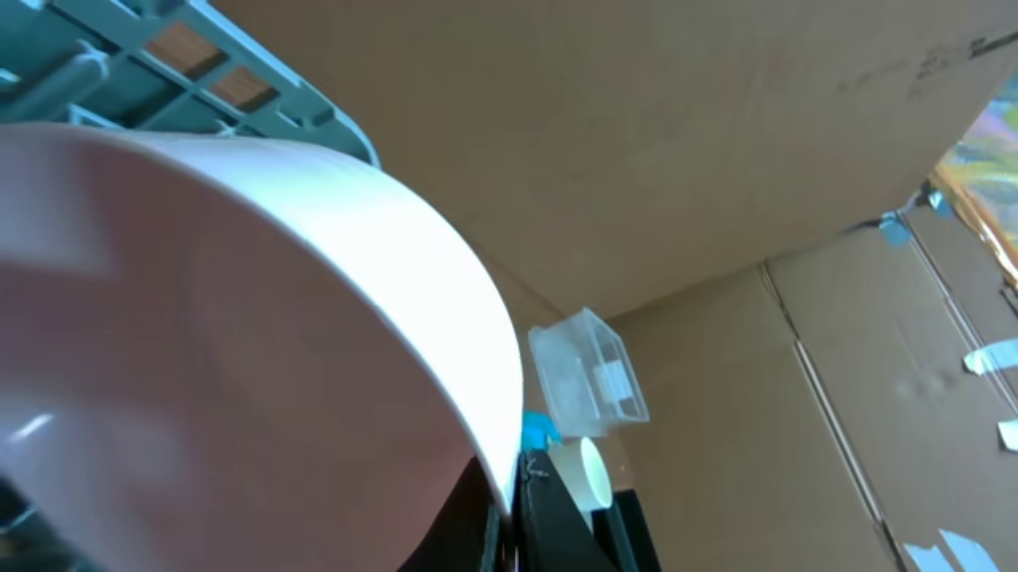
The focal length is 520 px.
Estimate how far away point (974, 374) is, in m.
1.04
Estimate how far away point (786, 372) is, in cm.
116.5
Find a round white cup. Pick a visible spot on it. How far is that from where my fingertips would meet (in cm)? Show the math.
Where the fingertips would meet: at (505, 470), depth ≈ 9.5 cm
Round white cup: at (578, 461), depth ≈ 54.7 cm
Ahead = object depth - fingertip depth = 54.7 - 9.5 = 45.2 cm
Right of the fingertips ≈ 7.2 cm
Down from the fingertips ≈ 15.1 cm
Distance = √(ahead² + right² + down²) = √(45.2² + 7.2² + 15.1²) = 48.2 cm
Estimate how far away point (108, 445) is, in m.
0.12
